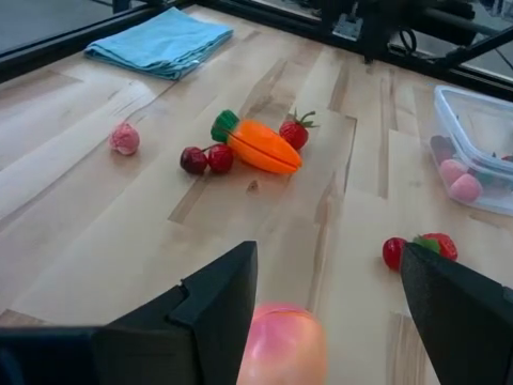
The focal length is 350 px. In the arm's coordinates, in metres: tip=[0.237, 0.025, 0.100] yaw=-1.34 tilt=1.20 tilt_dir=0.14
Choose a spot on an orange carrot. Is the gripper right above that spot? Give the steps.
Orange carrot: pixel (262, 147)
Where the gripper would land: (275, 379)
Error right in the image ≈ -0.022 m
Error up in the image ≈ 0.212 m
Image right, in the arm's axes = (cos(yaw), sin(yaw)) = (cos(-1.34), sin(-1.34)) = (0.229, -0.973)
Image up, in the arm's axes = (-sin(yaw), cos(yaw)) = (0.973, 0.229)
Move = error right * image right + error up * image up = -0.022 * (0.229, -0.973) + 0.212 * (0.973, 0.229) = (0.201, 0.070) m
New position = tip + move = (0.237, 0.025) + (0.201, 0.070) = (0.438, 0.095) m
Distance to move = sqrt(0.201^2 + 0.070^2) = 0.213 m
Lined up (within 0.02 m)? 0.213 >= 0.02, so no
